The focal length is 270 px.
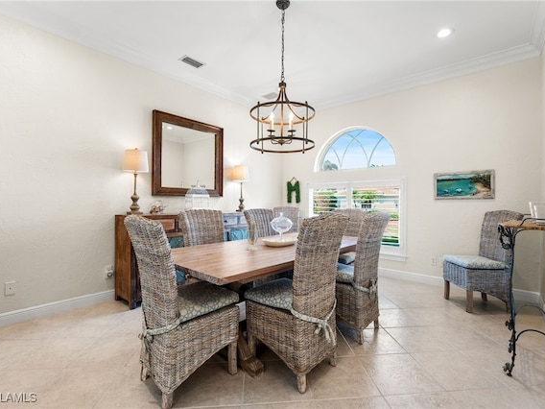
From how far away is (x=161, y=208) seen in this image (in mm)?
3410

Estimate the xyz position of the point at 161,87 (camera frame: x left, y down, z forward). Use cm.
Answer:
(145, -153, 356)

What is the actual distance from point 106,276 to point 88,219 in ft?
2.26

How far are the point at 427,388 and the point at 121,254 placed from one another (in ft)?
9.93

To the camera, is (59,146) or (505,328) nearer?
(505,328)

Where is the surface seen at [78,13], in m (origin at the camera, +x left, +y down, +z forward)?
(1.83, -1.80, 2.57)

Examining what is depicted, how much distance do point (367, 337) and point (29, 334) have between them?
9.42 ft

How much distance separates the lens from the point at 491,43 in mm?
2945

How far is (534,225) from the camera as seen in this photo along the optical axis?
1.63 m

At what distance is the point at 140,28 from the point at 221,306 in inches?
113

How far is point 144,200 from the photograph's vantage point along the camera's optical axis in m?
3.41

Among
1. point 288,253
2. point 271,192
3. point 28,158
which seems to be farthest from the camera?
point 271,192

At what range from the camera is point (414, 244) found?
3834 mm

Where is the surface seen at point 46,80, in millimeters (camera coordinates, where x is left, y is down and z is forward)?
(2224, -1226, 2694)

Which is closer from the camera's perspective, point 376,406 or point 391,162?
point 376,406

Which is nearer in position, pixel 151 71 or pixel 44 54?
pixel 44 54

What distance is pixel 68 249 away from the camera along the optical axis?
2.84 meters

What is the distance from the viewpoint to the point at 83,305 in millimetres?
2931

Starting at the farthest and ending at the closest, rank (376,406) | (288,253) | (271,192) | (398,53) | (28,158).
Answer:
(271,192) > (398,53) > (28,158) > (288,253) > (376,406)

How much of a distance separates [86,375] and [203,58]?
3.34m

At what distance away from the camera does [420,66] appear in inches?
136

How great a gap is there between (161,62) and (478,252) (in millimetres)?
4604

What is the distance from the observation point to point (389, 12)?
2500 mm
